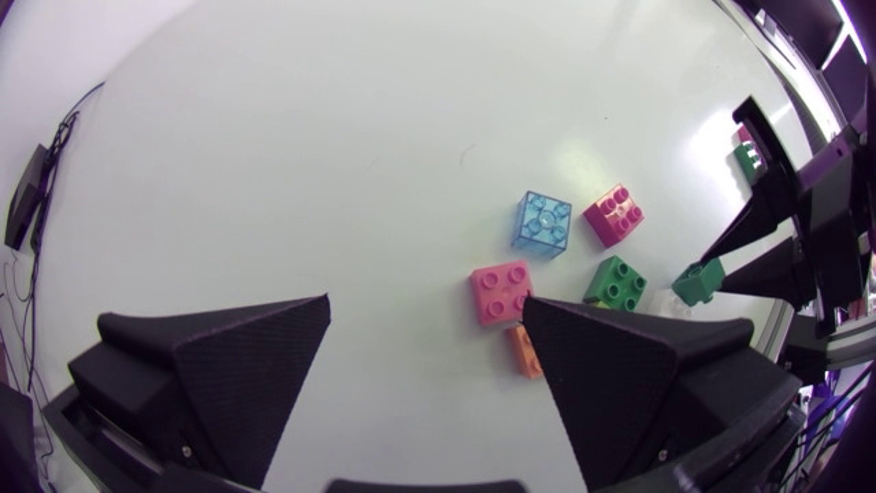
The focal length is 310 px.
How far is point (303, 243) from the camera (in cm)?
19.4
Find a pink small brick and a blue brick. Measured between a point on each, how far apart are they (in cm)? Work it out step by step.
Pink small brick: pixel (500, 281), depth ≈ 16.4 cm
Blue brick: pixel (542, 211), depth ≈ 17.9 cm
Difference in the image plane ≈ 4.9 cm
Depth difference = 17.9 - 16.4 = 1.5 cm
Distance = √(difference in the image plane² + depth difference²) = √(4.9² + 1.5²) = 5.1 cm
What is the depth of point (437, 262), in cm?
18.9
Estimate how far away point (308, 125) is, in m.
0.23
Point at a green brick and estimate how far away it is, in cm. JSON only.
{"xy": [616, 288], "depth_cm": 15.8}
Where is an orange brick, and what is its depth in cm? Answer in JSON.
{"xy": [522, 347], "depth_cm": 15.4}
